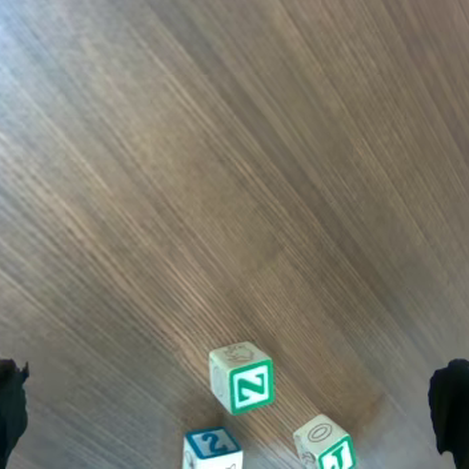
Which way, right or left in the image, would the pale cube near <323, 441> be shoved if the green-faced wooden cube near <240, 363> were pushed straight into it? right
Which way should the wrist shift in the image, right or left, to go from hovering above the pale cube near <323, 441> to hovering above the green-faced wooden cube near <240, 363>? left
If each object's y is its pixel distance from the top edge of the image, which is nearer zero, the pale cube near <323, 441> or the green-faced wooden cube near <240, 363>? the green-faced wooden cube
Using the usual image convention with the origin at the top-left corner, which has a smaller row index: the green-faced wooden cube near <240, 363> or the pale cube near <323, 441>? the green-faced wooden cube
